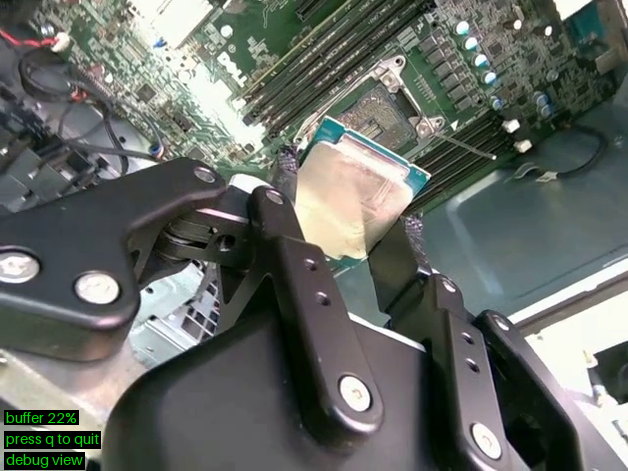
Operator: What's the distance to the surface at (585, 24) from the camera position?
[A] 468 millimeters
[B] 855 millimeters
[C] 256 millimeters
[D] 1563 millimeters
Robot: C
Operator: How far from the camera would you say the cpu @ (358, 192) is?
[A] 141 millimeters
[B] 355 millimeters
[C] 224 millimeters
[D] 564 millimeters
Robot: A
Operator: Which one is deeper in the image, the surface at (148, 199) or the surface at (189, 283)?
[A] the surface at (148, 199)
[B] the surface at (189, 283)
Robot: B
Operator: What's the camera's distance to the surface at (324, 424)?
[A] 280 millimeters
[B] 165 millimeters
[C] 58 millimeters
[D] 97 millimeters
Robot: C
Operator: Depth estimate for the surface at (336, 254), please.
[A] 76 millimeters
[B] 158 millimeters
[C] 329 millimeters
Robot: B
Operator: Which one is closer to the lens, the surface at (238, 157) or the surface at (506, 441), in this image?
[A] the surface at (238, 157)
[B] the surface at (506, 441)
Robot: B
